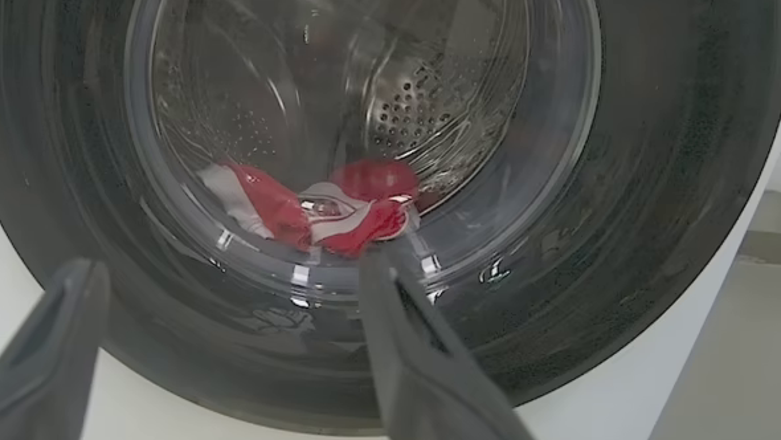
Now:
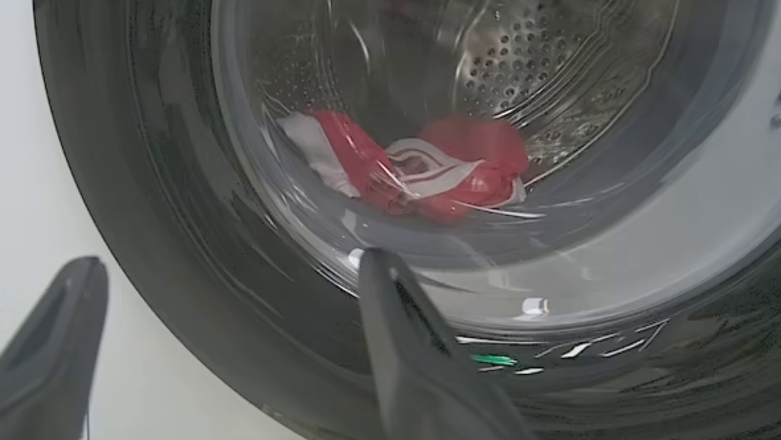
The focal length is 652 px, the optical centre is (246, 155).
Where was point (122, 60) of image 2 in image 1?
[44, 119]
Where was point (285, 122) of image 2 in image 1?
[203, 173]
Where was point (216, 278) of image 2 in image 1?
[143, 315]
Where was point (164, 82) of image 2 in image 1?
[85, 137]
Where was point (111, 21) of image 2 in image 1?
[33, 85]
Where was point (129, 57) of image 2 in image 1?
[50, 116]
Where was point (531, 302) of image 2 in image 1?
hidden
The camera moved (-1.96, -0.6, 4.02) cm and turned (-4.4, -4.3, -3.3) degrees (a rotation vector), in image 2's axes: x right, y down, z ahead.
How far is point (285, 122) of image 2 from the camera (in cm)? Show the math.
Match in image 1: (203, 173)
Lens distortion: small
With the camera's turn undone = (203, 173) rotated by (4.4, 4.3, 3.3) degrees = (252, 122)
Shift in x = 252 − 285 = -33 px
Pixels from centre = 252 − 246 = 6 px
Depth = (focal length × move right − pixels from centre × move ahead) / shift = (652 × (-1.96) − 6 × 4.02) / (-33) = (-1277.92 − 24.12) / (-33) = -1302.04 / (-33) = 39.5 cm
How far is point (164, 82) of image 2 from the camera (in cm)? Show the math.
Match in image 1: (85, 137)
Lens distortion: small
With the camera's turn undone = (85, 137) rotated by (4.4, 4.3, 3.3) degrees = (138, 80)
Shift in x = 138 − 164 = -26 px
Pixels from centre = 138 − 246 = -108 px
Depth = (focal length × move right − pixels from centre × move ahead) / shift = (652 × (-1.96) − (-108) × 4.02) / (-26) = (-1277.92 − (-434.16)) / (-26) = -843.76 / (-26) = 32.5 cm
